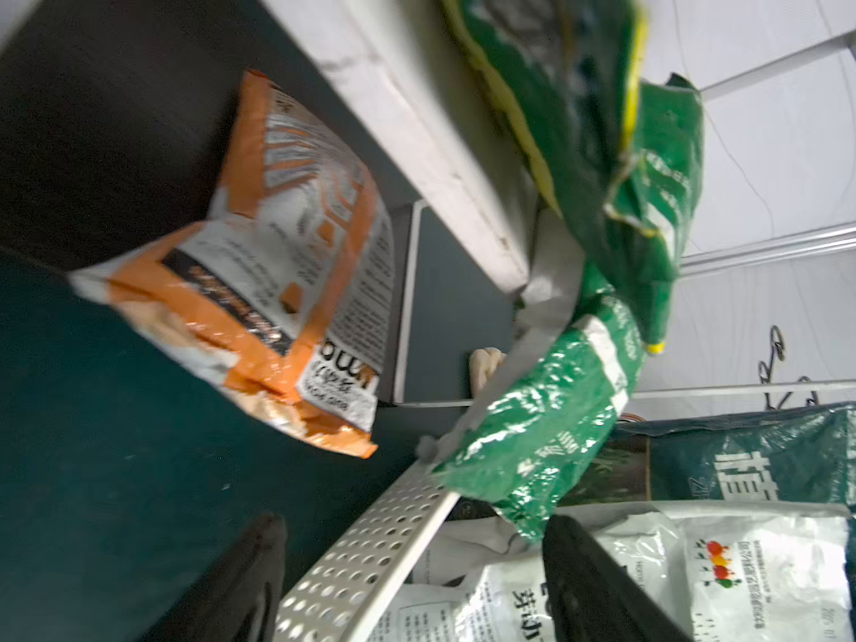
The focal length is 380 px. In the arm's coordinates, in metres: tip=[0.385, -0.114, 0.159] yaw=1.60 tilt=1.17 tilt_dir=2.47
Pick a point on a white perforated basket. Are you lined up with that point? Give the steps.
White perforated basket: pixel (337, 602)
Where the gripper would land if it went straight down: (146, 502)
Gap right in the image ≈ 0.070 m
Gap up in the image ≈ -0.045 m
Image right, in the arm's axes = (cos(yaw), sin(yaw)) = (cos(1.60), sin(1.60)) = (-0.029, 1.000)
Image up, in the arm's axes = (-sin(yaw), cos(yaw)) = (-1.000, -0.029)
Move = gap right × image right + gap up × image up = 0.070 × (-0.029, 1.000) + (-0.045) × (-1.000, -0.029) = (0.043, 0.071) m
Goal = tip + move = (0.385, -0.114) + (0.043, 0.071) = (0.428, -0.043) m
Length of the move = √(0.043² + 0.071²) = 0.083 m
Lined up (within 0.02 m)? 0.083 ≥ 0.02, so no
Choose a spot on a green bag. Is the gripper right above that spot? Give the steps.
Green bag: pixel (821, 452)
Where the gripper would land if it went straight down: (146, 502)
Gap right in the image ≈ 0.284 m
Gap up in the image ≈ 0.019 m
Image right, in the arm's axes = (cos(yaw), sin(yaw)) = (cos(1.60), sin(1.60)) = (-0.029, 1.000)
Image up, in the arm's axes = (-sin(yaw), cos(yaw)) = (-1.000, -0.029)
Move = gap right × image right + gap up × image up = 0.284 × (-0.029, 1.000) + 0.019 × (-1.000, -0.029) = (-0.027, 0.283) m
Goal = tip + move = (0.385, -0.114) + (-0.027, 0.283) = (0.358, 0.169) m
Length of the move = √((-0.027)² + 0.283²) = 0.284 m
Lined up (within 0.02 m)? 0.284 ≥ 0.02, so no
